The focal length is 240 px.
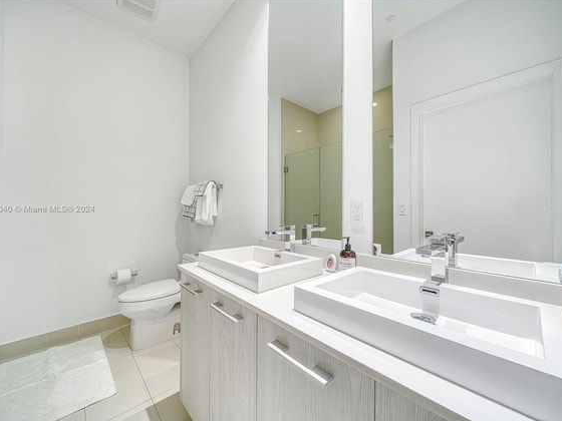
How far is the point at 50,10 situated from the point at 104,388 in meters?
2.73

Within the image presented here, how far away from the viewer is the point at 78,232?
2012mm

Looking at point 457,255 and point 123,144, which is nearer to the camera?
point 457,255

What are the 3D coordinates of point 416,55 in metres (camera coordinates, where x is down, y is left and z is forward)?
(-0.65, -0.57, 0.99)

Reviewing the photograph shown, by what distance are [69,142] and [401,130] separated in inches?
94.8

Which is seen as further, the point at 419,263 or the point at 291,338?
the point at 419,263

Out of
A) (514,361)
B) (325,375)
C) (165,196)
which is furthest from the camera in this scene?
(165,196)

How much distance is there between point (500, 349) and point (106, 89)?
2.86 m

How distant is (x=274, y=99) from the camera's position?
159 cm

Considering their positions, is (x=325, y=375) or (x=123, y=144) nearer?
(x=325, y=375)

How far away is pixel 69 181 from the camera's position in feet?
6.45

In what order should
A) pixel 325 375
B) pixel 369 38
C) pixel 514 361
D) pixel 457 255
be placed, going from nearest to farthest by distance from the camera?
pixel 514 361
pixel 325 375
pixel 457 255
pixel 369 38

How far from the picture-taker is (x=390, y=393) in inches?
18.1

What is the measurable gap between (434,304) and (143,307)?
189cm

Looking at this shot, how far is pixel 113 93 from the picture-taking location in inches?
84.6

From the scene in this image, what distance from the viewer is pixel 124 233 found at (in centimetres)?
222

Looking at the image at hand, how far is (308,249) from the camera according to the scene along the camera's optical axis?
1.34m

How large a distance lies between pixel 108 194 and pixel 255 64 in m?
1.66

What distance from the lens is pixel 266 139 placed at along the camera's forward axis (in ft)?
5.44

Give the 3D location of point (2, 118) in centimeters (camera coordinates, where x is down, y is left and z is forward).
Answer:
(-64, 192, 171)

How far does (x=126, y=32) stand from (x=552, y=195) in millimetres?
3118

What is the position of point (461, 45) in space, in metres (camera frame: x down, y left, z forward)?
(-0.62, -0.68, 0.88)

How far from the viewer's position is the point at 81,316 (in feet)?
6.65
